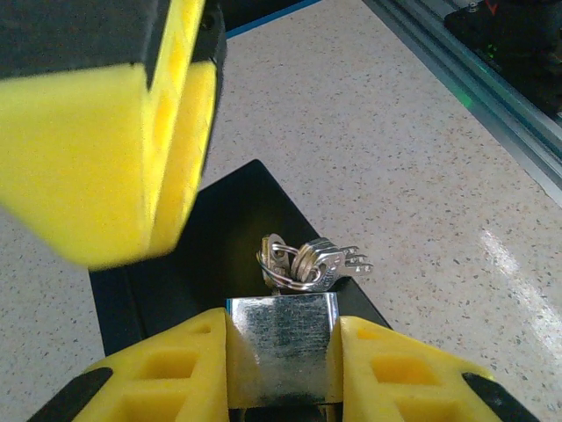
Q: Find the depth of the key @ (327, 262). Answer in millimetres. A rough figure will do. Don't use digits.
A: ninety-eight millimetres
Q: Find the depth of the grooved metal rail @ (492, 79). Answer in millimetres. A rough figure will do. Don't use digits.
A: three hundred seventy-one millimetres
Q: Find the depth of the spot at pixel (385, 112). Answer in millimetres. A rough figure will do. Don't use digits.
A: three hundred eighty-five millimetres
Q: Find the depth of the padlock @ (281, 352). Answer in millimetres. A rough figure will do. Don't use digits.
A: eighty-three millimetres
Q: Find the depth of the spot at pixel (468, 300). Answer in millimetres. A rough figure will do. Don't use digits.
A: two hundred sixty millimetres
Q: Find the depth of the spot at pixel (248, 80). Answer in millimetres. A rough figure will do. Don't use digits.
A: four hundred eighty-six millimetres
Q: need distance the padlock @ (281, 352) to the grooved metal rail @ (492, 79)
Answer in millimetres. A rough figure will do. Don't use digits.
A: four hundred ten millimetres
